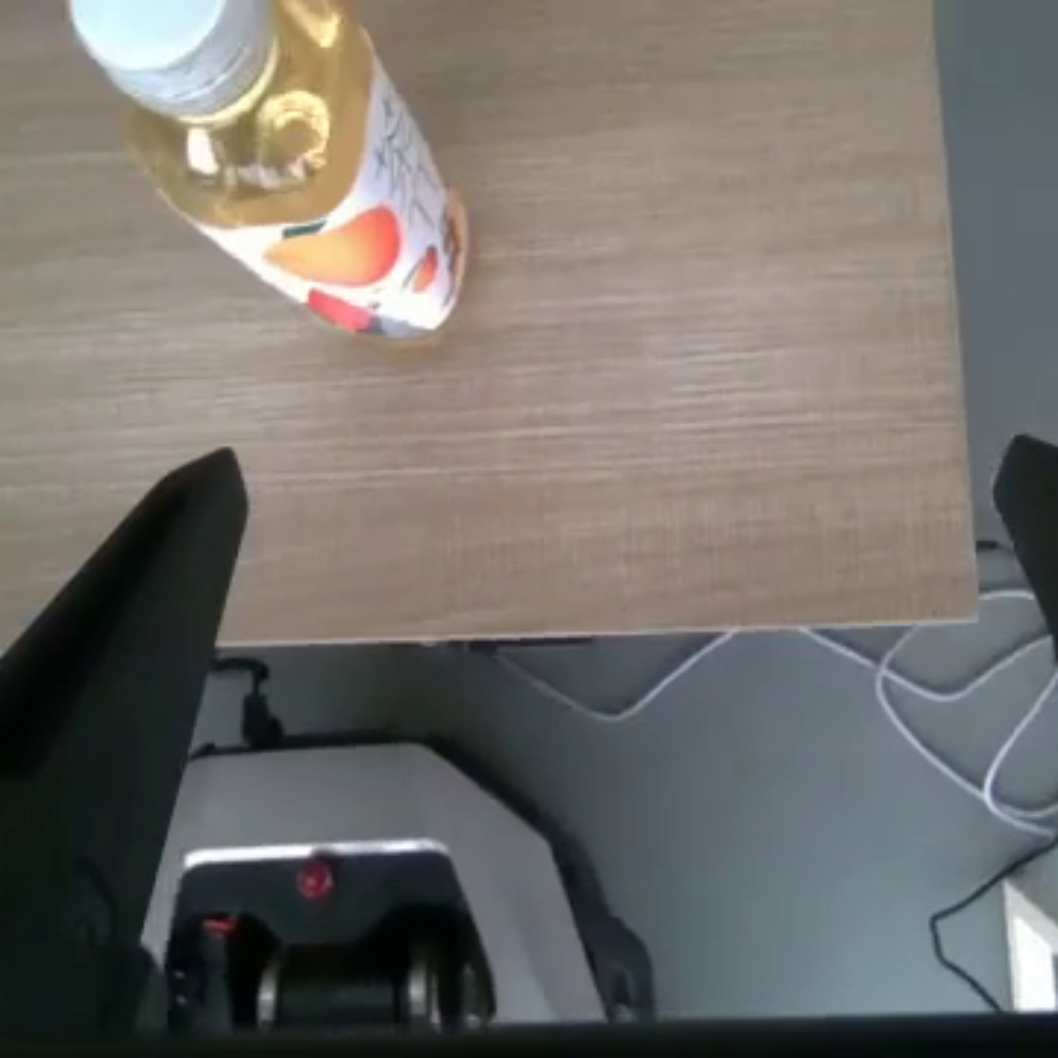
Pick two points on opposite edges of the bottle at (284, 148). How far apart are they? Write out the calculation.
Real size ~ 6.5 cm
Edges: (177, 209), (392, 87)
Size in pixels = sqrt((392 - 177)**2 + (209 - 87)**2) = 247 px
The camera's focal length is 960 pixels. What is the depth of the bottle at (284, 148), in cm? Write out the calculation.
Depth = focal length * real size / size in pixels = 960 * 6.5 / 247 = 25.3 cm
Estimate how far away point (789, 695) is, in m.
1.07
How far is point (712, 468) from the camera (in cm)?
35.9
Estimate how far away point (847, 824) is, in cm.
104.3
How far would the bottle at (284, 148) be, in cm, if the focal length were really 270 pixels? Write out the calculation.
Depth = focal length * real size / size in pixels = 270 * 6.5 / 247 = 7.1 cm
